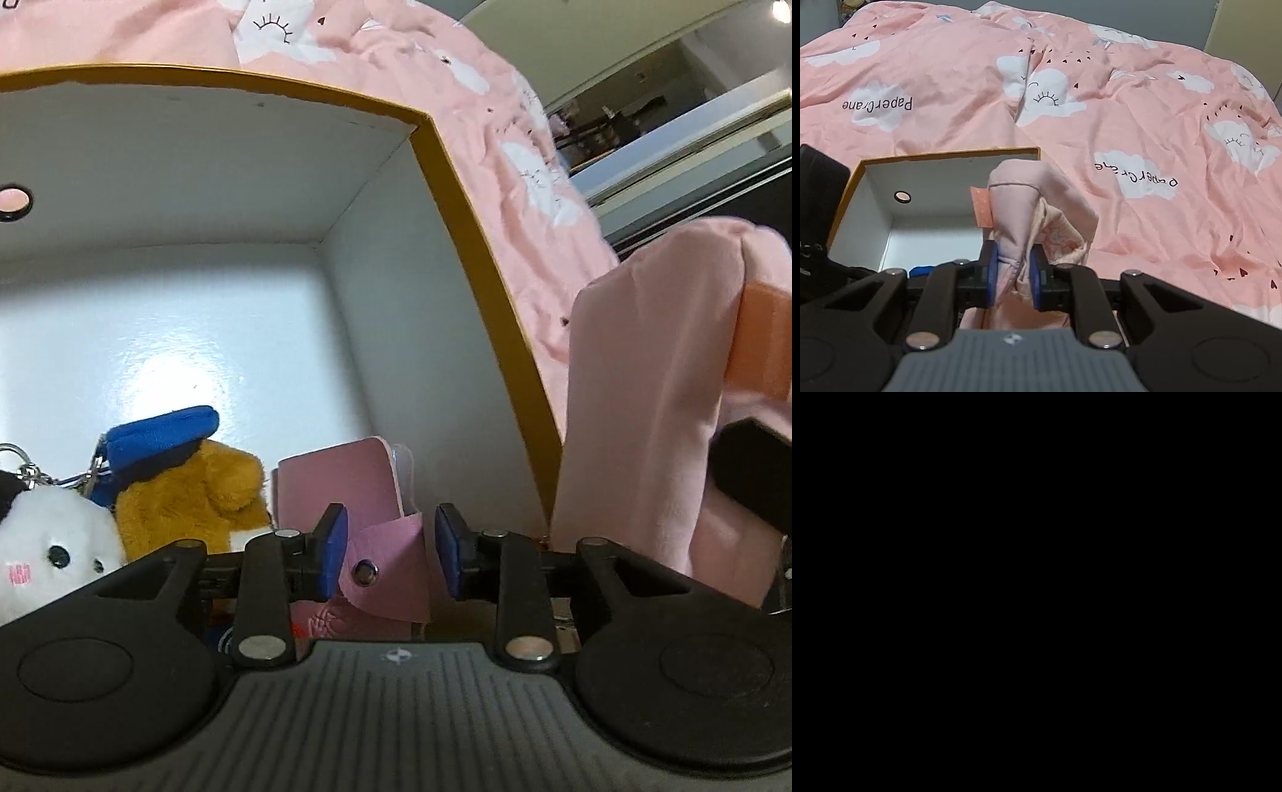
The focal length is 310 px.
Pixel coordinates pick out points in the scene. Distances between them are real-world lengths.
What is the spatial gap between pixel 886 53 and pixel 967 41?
18.9cm

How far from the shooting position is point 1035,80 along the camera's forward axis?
0.633 metres

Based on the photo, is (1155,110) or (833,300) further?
(1155,110)

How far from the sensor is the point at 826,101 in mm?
543

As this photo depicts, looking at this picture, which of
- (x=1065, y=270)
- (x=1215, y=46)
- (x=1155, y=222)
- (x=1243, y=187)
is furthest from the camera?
(x=1215, y=46)

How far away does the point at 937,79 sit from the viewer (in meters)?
0.538

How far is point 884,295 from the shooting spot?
70 mm

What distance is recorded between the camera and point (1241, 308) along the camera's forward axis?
272mm

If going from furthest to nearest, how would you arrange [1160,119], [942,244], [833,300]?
1. [1160,119]
2. [942,244]
3. [833,300]

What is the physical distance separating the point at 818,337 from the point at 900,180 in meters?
0.340

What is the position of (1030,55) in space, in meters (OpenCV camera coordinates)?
(-0.019, -0.313, 0.650)

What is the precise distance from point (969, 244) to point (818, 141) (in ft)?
1.199

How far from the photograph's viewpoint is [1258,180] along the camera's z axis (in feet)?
1.787

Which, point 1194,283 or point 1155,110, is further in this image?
point 1155,110

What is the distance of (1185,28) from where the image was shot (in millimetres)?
1686

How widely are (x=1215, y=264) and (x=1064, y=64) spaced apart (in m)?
0.532

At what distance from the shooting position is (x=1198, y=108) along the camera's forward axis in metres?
0.708

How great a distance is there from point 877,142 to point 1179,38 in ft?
6.521

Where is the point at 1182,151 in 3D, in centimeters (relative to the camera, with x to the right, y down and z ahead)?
(29.3, -8.8, 59.3)

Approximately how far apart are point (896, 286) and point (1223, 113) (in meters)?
0.830

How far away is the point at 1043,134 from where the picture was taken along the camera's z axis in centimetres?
55.1

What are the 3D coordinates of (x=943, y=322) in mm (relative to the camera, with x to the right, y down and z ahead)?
(-21, 29, 64)

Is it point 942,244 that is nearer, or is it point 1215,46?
point 942,244
